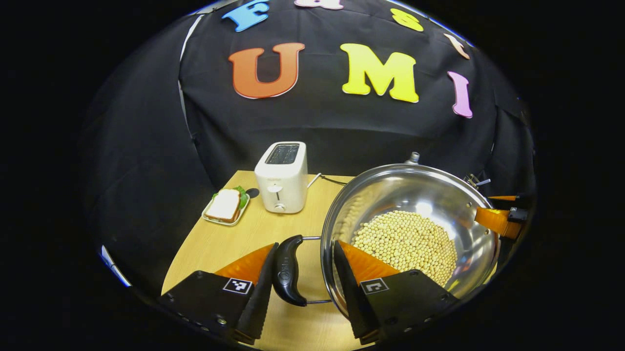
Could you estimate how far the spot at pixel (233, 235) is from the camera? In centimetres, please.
36.1 centimetres
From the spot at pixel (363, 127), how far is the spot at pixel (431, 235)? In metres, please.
0.534 metres
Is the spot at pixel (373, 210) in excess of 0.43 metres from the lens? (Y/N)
N
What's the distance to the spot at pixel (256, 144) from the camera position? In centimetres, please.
62.5 centimetres
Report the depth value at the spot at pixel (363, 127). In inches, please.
23.0 inches
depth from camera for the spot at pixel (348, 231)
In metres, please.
0.187 metres
